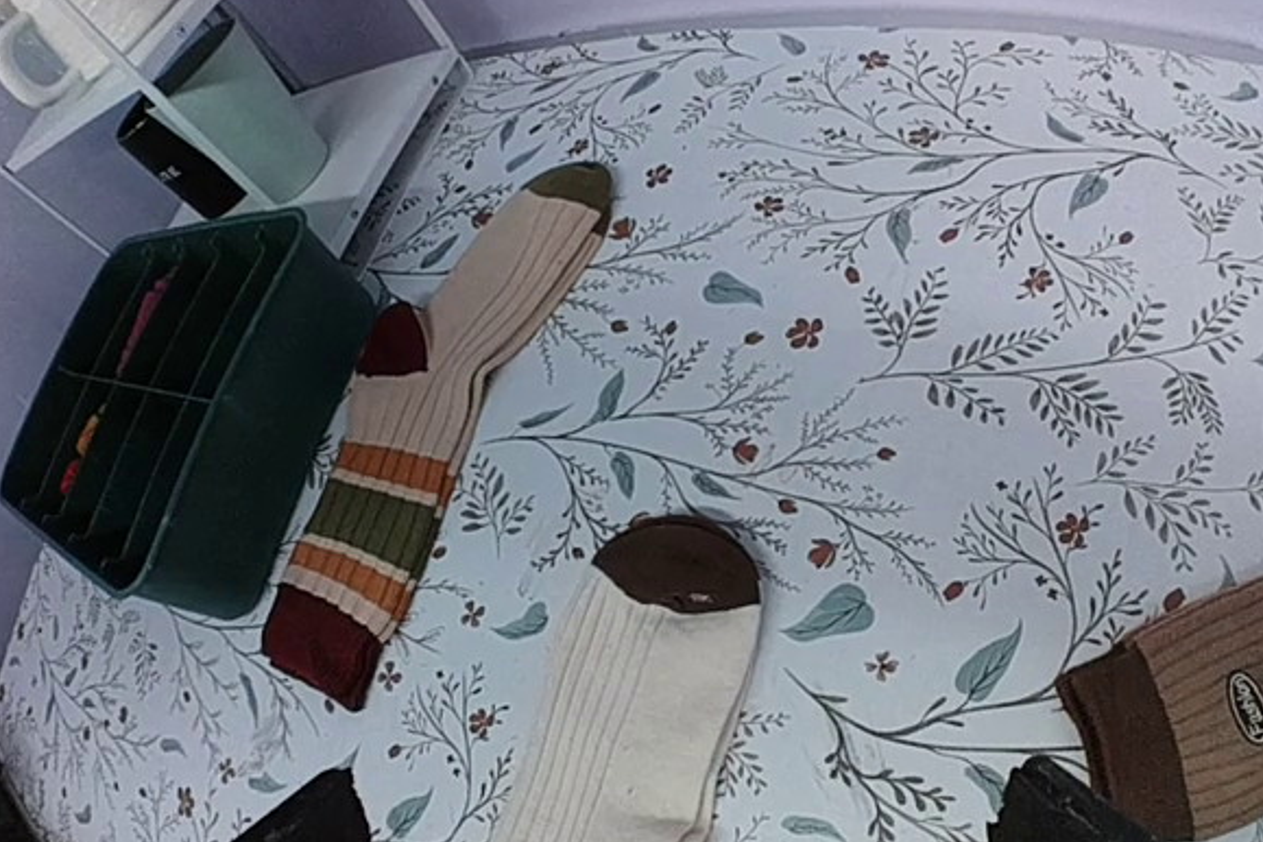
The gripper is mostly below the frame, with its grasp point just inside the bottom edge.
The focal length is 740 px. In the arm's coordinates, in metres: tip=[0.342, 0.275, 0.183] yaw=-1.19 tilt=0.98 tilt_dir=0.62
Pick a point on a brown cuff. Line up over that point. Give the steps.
Brown cuff: pixel (1111, 696)
Where the gripper would land: (847, 801)
Error right in the image ≈ 0.096 m
Error up in the image ≈ 0.023 m
Image right, in the arm's axes = (cos(yaw), sin(yaw)) = (cos(-1.19), sin(-1.19)) = (0.372, -0.928)
Image up, in the arm's axes = (-sin(yaw), cos(yaw)) = (0.928, 0.372)
Move = error right × image right + error up × image up = 0.096 × (0.372, -0.928) + 0.023 × (0.928, 0.372) = (0.057, -0.081) m
New position = tip + move = (0.342, 0.275) + (0.057, -0.081) = (0.399, 0.194) m
Length of the move = √(0.057² + (-0.081)²) = 0.099 m
Lined up already (within 0.02 m)? 0.099 ≥ 0.02, so no
